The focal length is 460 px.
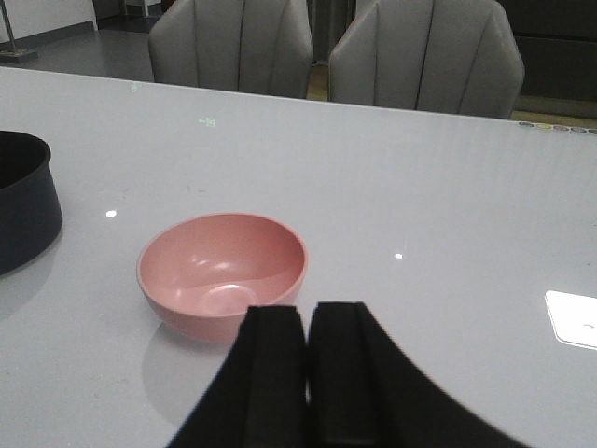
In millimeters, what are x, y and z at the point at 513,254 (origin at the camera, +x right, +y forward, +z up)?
(227, 481, -43)

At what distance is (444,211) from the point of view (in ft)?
1.81

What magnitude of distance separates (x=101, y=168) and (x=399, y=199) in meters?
0.40

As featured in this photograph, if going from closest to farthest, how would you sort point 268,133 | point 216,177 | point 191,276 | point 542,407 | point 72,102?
point 542,407 < point 191,276 < point 216,177 < point 268,133 < point 72,102

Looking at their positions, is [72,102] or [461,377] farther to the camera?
[72,102]

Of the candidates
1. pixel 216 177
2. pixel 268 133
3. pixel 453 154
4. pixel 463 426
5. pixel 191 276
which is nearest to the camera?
pixel 463 426

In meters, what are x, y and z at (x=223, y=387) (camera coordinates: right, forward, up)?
(-0.013, 0.085, -0.032)

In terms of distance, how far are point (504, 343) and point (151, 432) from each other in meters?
0.28

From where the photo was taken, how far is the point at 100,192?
1.851 ft

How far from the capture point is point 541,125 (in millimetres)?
795

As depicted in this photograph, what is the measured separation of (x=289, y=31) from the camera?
1235mm

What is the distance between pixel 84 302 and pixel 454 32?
43.37 inches

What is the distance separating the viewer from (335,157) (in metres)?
0.67

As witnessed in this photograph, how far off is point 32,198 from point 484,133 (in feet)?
2.16

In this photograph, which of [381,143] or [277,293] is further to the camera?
[381,143]

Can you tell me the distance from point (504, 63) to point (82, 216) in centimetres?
98.8

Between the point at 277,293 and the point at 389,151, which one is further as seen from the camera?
the point at 389,151

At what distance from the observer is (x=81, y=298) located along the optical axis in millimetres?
408

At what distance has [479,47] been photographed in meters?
1.14

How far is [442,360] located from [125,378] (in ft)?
0.79

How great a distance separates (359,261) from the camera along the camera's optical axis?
46.3cm

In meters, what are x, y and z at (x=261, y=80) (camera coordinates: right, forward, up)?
(-0.099, 1.338, 0.385)

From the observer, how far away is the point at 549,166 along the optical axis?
663mm
